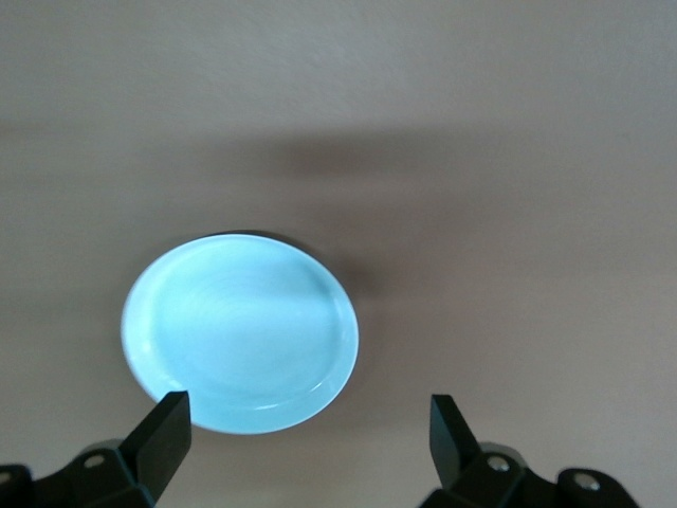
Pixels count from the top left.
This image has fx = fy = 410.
Operator: From the tips of the fingers, how far forward along the approach axis is the plate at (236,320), in meters? Tell me briefly.
Robot: Around 0.176m forward.
Operator: In this wrist-cam shot, is the plate on the left or the right side of the fingers? Tell me briefly.
Robot: Left for the plate.
